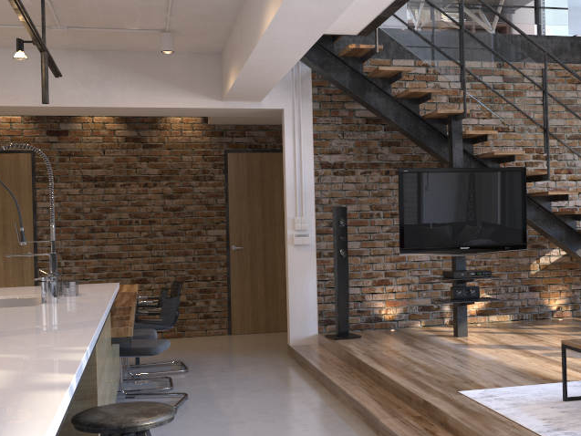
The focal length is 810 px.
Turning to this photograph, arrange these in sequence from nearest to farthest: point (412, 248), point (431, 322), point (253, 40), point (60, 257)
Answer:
1. point (253, 40)
2. point (412, 248)
3. point (431, 322)
4. point (60, 257)

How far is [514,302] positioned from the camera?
26.6 ft

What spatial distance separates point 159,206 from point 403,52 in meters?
3.28

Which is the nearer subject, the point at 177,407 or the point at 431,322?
the point at 177,407

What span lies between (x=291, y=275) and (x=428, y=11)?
2.74 m

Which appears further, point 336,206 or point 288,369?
point 336,206

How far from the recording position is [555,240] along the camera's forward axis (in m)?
7.68

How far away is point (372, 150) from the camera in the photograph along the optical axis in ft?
25.9

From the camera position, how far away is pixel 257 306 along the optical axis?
9.44 metres

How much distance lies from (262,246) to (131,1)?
415 centimetres

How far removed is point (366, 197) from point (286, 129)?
1.01m

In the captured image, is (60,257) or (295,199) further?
(60,257)

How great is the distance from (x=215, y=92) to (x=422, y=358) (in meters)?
3.18

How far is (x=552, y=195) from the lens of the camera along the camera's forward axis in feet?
24.9

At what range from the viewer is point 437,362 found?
5957 mm

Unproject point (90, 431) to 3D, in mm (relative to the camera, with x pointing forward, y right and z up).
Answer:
(2749, -658, -709)

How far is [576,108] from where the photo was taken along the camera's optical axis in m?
7.22

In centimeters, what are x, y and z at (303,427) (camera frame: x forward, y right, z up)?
(504, 8, -130)

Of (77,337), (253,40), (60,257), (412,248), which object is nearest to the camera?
(77,337)

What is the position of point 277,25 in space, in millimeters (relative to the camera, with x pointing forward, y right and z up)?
(4716, -72, 1120)

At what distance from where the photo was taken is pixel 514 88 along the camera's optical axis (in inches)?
280

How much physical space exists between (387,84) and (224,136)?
8.64 feet

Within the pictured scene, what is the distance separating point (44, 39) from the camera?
16.0ft
